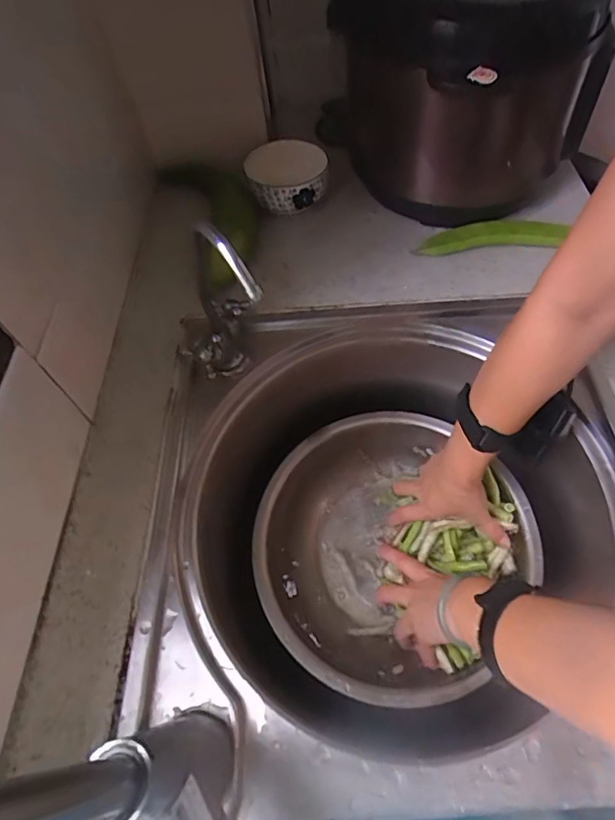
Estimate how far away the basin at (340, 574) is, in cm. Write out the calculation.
Opposite edges: (398, 411), (398, 708)
Physical size ≈ 33.3 cm
Size in pixels = 708 - 411 = 297 px
Focal length ≈ 490 px
Distance from the camera = focal length × physical size / size in pixels = 490 × 33.3 / 297 = 54.9 cm
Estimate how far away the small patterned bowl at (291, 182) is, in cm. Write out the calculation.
Opposite edges: (243, 171), (328, 171)
Physical size ≈ 10.9 cm
Size in pixels = 328 - 243 = 85 px
Distance from the camera = focal length × physical size / size in pixels = 490 × 10.9 / 85 = 62.8 cm
